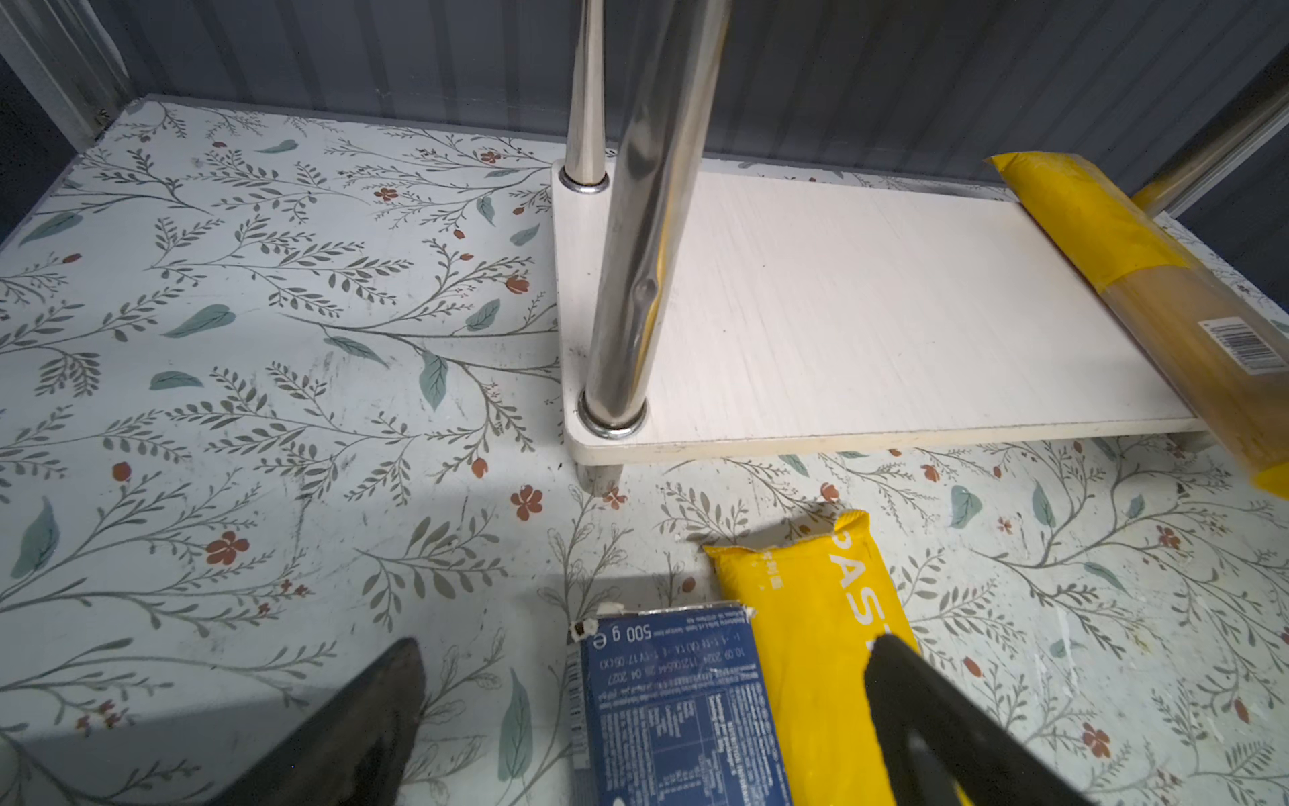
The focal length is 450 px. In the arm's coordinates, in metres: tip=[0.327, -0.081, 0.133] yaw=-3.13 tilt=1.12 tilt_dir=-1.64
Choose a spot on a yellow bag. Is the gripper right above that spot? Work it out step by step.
Yellow bag: at (816, 586)
Where the gripper would land: (604, 704)
Error right in the image ≈ 0.095 m
Error up in the image ≈ 0.045 m
Image right, in the arm's axes = (cos(yaw), sin(yaw)) = (cos(-3.13), sin(-3.13)) = (-1.000, -0.012)
Image up, in the arm's axes = (-sin(yaw), cos(yaw)) = (0.012, -1.000)
Move = error right · image right + error up · image up = 0.095 · (-1.000, -0.012) + 0.045 · (0.012, -1.000) = (-0.094, -0.046) m
Target = tip + move = (0.327, -0.081) + (-0.094, -0.046) = (0.233, -0.127) m
Length of the move = √((-0.094)² + (-0.046)²) = 0.105 m
Lined up (within 0.02 m)? 0.105 ≥ 0.02, so no
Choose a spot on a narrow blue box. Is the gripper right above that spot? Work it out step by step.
Narrow blue box: at (673, 723)
Where the gripper would land: (604, 704)
Error right in the image ≈ 0.025 m
Error up in the image ≈ -0.005 m
Image right, in the arm's axes = (cos(yaw), sin(yaw)) = (cos(-3.13), sin(-3.13)) = (-1.000, -0.012)
Image up, in the arm's axes = (-sin(yaw), cos(yaw)) = (0.012, -1.000)
Move = error right · image right + error up · image up = 0.025 · (-1.000, -0.012) + (-0.005) · (0.012, -1.000) = (-0.025, 0.005) m
Target = tip + move = (0.327, -0.081) + (-0.025, 0.005) = (0.302, -0.076) m
Length of the move = √((-0.025)² + 0.005²) = 0.025 m
Lined up (within 0.02 m)? 0.025 ≥ 0.02, so no
